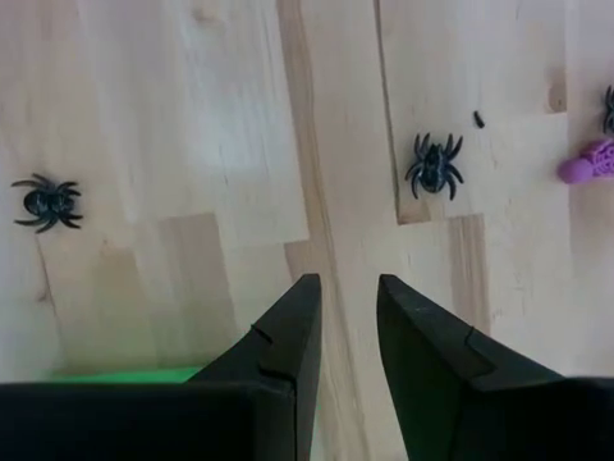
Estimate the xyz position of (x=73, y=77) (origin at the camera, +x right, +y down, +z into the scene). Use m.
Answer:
(-0.105, -0.069, 0.187)

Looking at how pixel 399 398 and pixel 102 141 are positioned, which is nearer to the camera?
pixel 399 398

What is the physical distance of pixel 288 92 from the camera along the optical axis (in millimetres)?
190

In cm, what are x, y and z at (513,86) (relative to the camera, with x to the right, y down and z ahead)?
(9.7, -6.7, 19.0)

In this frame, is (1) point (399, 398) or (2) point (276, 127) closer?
(1) point (399, 398)

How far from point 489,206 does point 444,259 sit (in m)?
0.034

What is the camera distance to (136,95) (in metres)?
0.189

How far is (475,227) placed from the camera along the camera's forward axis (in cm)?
20.3

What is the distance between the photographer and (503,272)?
208 millimetres

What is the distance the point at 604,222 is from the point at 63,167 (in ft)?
0.871

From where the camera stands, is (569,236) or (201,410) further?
(569,236)

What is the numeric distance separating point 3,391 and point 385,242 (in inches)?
7.15

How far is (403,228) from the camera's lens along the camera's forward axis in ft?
0.666

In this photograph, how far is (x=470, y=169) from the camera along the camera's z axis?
0.198 m

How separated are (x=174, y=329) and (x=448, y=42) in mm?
191

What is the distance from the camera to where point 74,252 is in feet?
0.666

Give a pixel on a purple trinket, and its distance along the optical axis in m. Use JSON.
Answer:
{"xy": [598, 159], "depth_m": 0.188}

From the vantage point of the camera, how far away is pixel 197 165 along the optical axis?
0.642 ft
